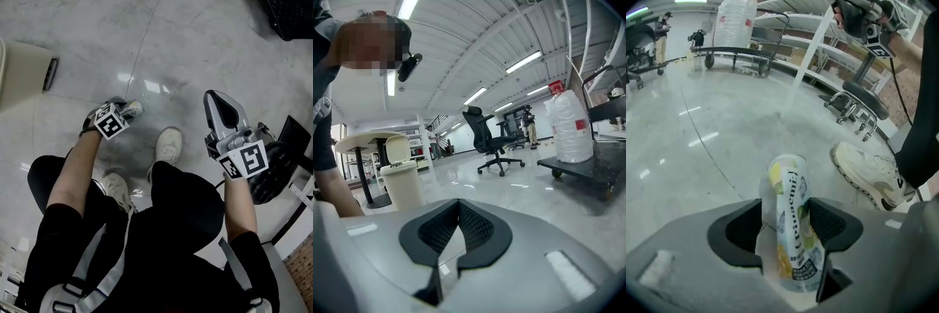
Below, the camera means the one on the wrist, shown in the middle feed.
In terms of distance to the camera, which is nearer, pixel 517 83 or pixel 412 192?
pixel 412 192

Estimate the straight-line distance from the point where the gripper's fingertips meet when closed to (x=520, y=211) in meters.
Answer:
0.540

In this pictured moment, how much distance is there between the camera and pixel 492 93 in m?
3.984

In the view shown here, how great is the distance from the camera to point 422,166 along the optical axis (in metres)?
3.172

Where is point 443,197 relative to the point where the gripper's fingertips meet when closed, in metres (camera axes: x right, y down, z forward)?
(-0.227, 0.348, 0.717)

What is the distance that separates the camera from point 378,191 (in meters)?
1.260

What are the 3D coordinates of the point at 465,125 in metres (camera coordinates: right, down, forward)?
(-0.273, -2.007, 5.688)

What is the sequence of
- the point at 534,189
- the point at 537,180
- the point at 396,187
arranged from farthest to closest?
1. the point at 537,180
2. the point at 534,189
3. the point at 396,187

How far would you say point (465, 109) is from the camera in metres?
4.906

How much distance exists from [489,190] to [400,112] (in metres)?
4.477

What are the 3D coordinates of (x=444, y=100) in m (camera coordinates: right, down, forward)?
(-1.110, -2.539, 3.683)

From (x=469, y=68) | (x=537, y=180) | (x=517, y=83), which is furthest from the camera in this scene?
(x=517, y=83)

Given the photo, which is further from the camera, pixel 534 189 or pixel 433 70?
pixel 433 70

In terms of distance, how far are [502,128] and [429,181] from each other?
158.8 cm

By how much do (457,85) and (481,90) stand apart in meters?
0.936

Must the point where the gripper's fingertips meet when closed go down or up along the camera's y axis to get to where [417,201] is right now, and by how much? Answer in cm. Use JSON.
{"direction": "down", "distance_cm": 21.4}

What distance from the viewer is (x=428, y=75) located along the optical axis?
6.783 feet

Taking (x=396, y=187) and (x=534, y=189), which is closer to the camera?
(x=396, y=187)

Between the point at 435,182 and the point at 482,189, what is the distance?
0.870 meters

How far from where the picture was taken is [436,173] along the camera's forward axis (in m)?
2.249

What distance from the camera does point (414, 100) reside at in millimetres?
2989

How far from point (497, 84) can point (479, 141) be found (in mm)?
3462

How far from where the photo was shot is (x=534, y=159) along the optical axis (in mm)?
1415

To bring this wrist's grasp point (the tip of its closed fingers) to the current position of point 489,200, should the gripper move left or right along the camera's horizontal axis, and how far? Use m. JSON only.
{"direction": "right", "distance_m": 0.169}

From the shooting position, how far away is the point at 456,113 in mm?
4968

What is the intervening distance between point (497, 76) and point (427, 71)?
2528 millimetres

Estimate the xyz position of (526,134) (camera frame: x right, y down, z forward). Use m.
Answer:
(2.276, -0.869, 3.350)
